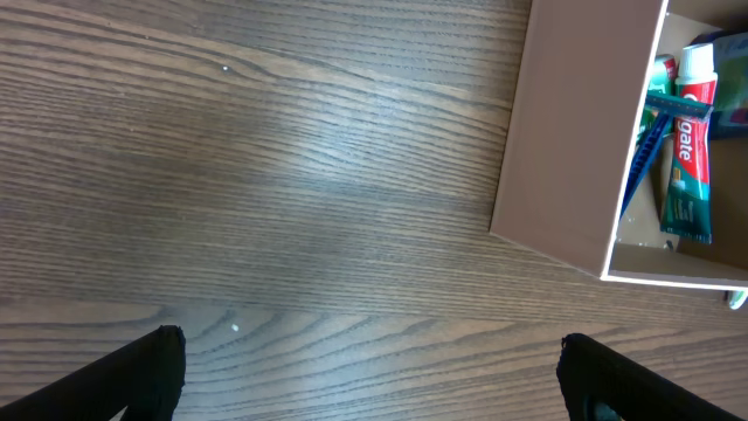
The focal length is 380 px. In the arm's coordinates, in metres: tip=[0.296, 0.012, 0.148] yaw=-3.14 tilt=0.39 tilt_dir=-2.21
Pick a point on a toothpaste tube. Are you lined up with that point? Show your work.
Toothpaste tube: pixel (686, 220)
Where the gripper would land: (314, 228)
Offset right in the picture ≈ 0.283 m
Offset up in the picture ≈ 0.002 m
Picture right, in the arm's axes = (cos(yaw), sin(yaw)) = (cos(-3.14), sin(-3.14)) = (-1.000, -0.002)
Picture up, in the arm's axes = (-sin(yaw), cos(yaw)) = (0.002, -1.000)
Move = offset right × picture right + offset up × picture up = 0.283 × (-1.000, -0.002) + 0.002 × (0.002, -1.000) = (-0.283, -0.003) m
Target = tip + move = (0.296, 0.012) + (-0.283, -0.003) = (0.013, 0.009) m
Distance to move = √((-0.283)² + (-0.003)²) = 0.283 m
Lined up (within 0.02 m)? 0.283 ≥ 0.02, so no
